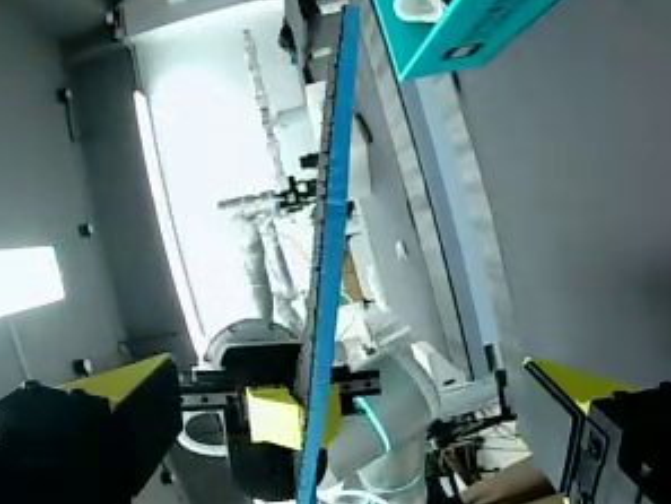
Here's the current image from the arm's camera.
What's the distance between the spot at pixel 55,35 and the spot at pixel 452,129? In m, please.
5.15 m

How far is the spot at pixel 28,41 located from the spot at pixel 464,249? In m, please.
4.58 m

Let me know the depth of the spot at pixel 28,41. In m, please.
3.62 m

Guess how far the spot at pixel 452,129 is from the lens. In m, please.
0.91 m

From the camera, how far is the spot at pixel 55,35? In m, please.
4.20 m

